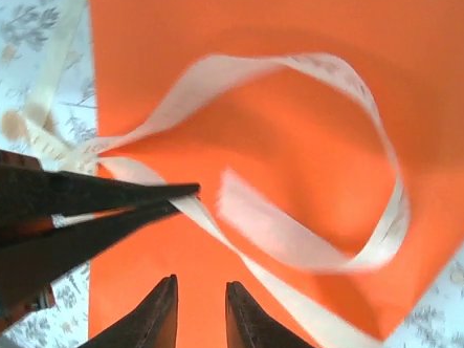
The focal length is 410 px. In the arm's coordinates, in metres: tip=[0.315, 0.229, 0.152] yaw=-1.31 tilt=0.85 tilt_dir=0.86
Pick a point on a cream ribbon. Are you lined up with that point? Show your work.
Cream ribbon: at (288, 241)
Going straight down, the gripper lands at: (301, 240)
Gap right in the image ≈ -0.007 m
Gap up in the image ≈ -0.001 m
Image right, in the arm's axes = (cos(yaw), sin(yaw)) = (cos(-1.31), sin(-1.31)) = (0.258, -0.966)
Image up, in the arm's axes = (-sin(yaw), cos(yaw)) = (0.966, 0.258)
Move = gap right * image right + gap up * image up = -0.007 * (0.258, -0.966) + (-0.001) * (0.966, 0.258) = (-0.003, 0.007) m
Target = tip + move = (0.315, 0.229) + (-0.003, 0.007) = (0.312, 0.236) m
Distance to move = sqrt((-0.003)^2 + 0.007^2) = 0.008 m
Lined up (within 0.02 m)? 0.008 < 0.02, so yes
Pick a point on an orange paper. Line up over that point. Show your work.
Orange paper: at (446, 56)
Going straight down, the gripper lands at: (301, 240)
Gap right in the image ≈ 0.064 m
Gap up in the image ≈ 0.089 m
Image right, in the arm's axes = (cos(yaw), sin(yaw)) = (cos(-1.31), sin(-1.31)) = (0.258, -0.966)
Image up, in the arm's axes = (-sin(yaw), cos(yaw)) = (0.966, 0.258)
Move = gap right * image right + gap up * image up = 0.064 * (0.258, -0.966) + 0.089 * (0.966, 0.258) = (0.102, -0.039) m
Target = tip + move = (0.315, 0.229) + (0.102, -0.039) = (0.417, 0.190) m
Distance to move = sqrt(0.102^2 + (-0.039)^2) = 0.109 m
Lined up to begin with (within 0.02 m)? 0.109 >= 0.02, so no
